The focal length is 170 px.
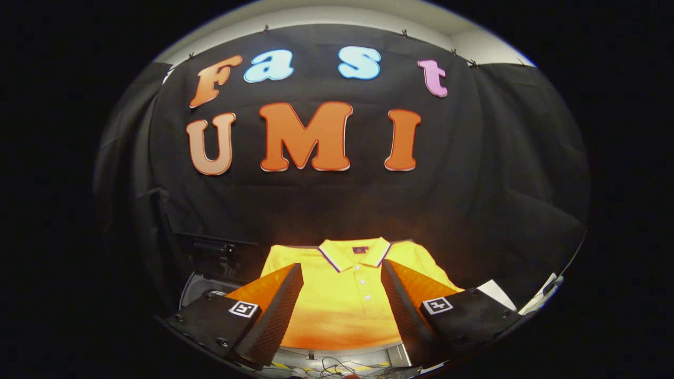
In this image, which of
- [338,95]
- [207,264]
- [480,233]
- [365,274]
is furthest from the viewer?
[480,233]

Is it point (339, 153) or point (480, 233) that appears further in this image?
point (480, 233)

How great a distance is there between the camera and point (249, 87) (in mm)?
558

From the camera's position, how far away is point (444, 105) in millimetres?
684

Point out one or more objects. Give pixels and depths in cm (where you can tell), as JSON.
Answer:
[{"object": "black cloth wall", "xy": [500, 184]}, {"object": "dark panel", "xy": [221, 250], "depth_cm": 42.0}, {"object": "yellow polo shirt", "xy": [347, 300], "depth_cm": 28.7}]

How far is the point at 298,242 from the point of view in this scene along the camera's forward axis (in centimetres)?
85.3

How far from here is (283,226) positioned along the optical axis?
81.3 centimetres

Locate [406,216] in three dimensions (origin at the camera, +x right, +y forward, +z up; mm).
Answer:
(338, 866, -120)

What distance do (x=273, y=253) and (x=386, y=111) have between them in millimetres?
772

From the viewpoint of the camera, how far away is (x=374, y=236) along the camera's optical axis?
88.6cm

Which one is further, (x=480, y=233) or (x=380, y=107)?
(x=480, y=233)

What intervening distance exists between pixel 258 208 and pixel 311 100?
625 mm

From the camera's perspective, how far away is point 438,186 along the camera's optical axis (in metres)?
0.831

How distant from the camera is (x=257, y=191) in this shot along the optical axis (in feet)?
2.423

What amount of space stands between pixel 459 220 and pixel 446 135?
62.4 cm

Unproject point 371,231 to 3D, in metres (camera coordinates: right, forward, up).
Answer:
(0.152, 0.873, -0.209)

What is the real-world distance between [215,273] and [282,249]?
0.358 m

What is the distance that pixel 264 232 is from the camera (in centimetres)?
81.6
